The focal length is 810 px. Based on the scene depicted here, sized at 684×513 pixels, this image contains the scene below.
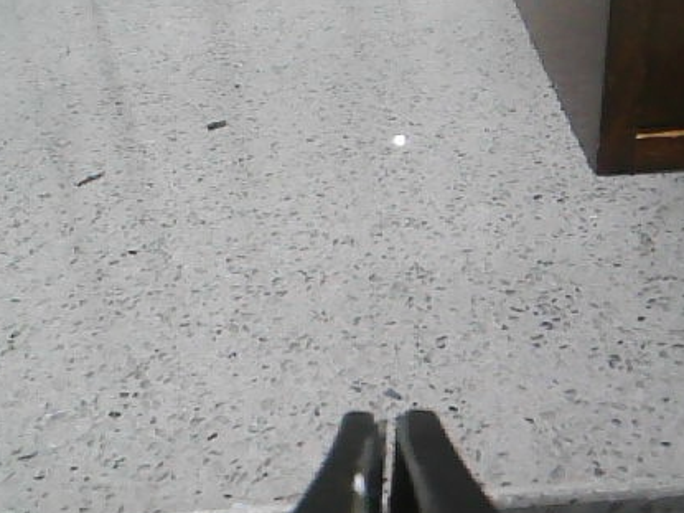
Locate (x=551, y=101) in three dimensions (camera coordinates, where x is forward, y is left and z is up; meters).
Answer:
(0.307, -0.080, 0.059)

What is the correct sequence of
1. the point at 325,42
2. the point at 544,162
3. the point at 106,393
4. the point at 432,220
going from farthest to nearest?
the point at 325,42 > the point at 544,162 > the point at 432,220 > the point at 106,393

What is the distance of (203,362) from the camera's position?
0.687 ft

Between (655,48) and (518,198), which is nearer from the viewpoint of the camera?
(655,48)

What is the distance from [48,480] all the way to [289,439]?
0.053 m

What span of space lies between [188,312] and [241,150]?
0.093 metres

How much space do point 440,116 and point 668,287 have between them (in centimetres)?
12.5

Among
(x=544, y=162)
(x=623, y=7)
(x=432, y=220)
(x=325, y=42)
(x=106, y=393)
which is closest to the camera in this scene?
(x=106, y=393)

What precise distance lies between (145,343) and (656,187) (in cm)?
15.9

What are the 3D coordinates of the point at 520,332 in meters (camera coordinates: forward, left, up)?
(0.204, -0.045, -0.019)

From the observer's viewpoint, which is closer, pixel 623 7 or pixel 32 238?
pixel 623 7

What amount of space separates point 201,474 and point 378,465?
95 millimetres

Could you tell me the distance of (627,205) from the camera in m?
0.243

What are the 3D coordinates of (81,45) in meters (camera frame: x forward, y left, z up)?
(0.412, 0.129, 0.105)

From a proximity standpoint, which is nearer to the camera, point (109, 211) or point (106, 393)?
point (106, 393)

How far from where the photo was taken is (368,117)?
1.029 ft

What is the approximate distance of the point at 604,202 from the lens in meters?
0.247

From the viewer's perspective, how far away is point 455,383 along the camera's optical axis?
0.192m

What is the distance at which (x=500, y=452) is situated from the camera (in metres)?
0.174

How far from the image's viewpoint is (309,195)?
0.270 m

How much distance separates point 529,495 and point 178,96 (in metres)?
0.241

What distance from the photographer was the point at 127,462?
186mm

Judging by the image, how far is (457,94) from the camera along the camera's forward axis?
1.056 ft
